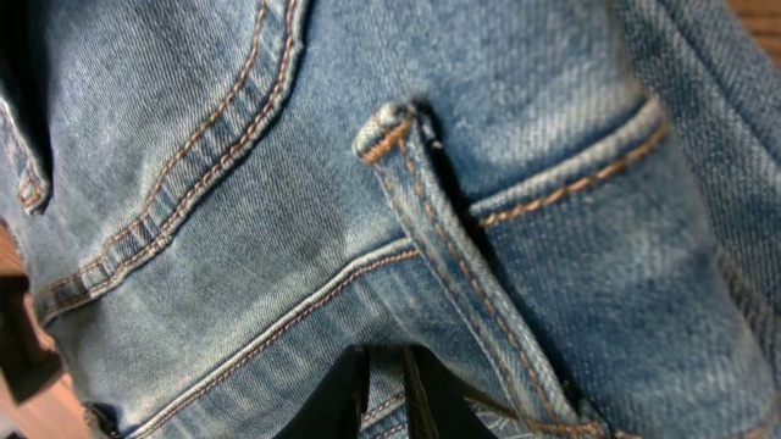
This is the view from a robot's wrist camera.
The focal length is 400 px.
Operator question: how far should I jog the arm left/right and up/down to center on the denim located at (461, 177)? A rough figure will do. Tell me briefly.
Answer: 2 centimeters to the right and 5 centimeters up.
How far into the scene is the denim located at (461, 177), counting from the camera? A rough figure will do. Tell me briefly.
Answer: Depth: 8 centimeters.
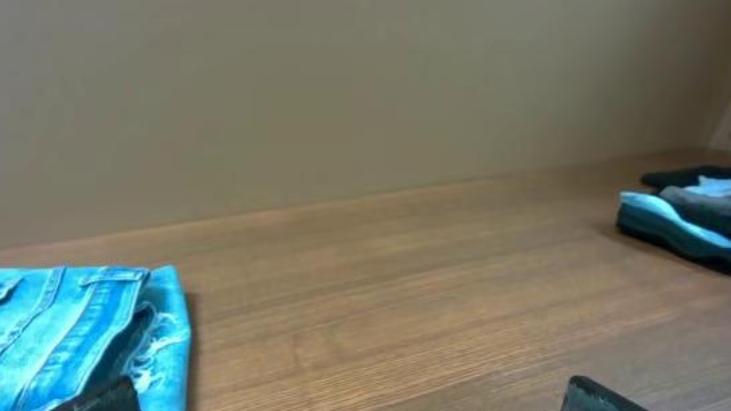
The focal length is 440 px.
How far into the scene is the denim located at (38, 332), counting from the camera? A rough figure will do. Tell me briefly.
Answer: Depth: 31 centimeters.
